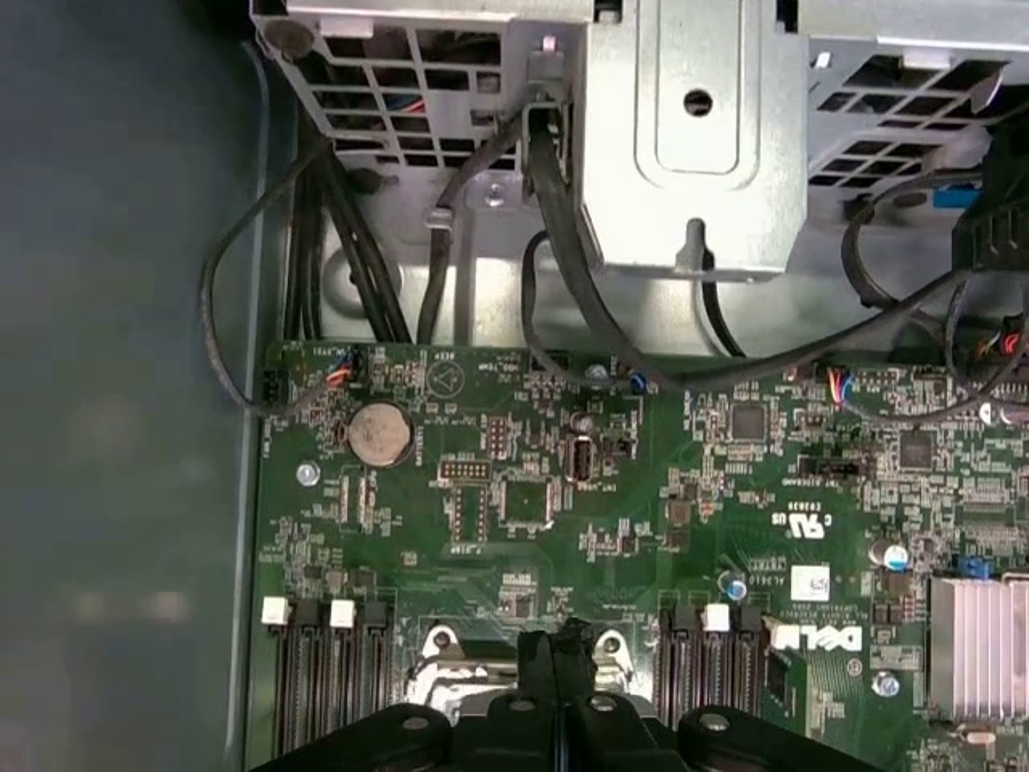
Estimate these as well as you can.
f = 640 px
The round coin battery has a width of 2 centimetres.
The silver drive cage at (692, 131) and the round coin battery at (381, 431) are 13 centimetres apart.
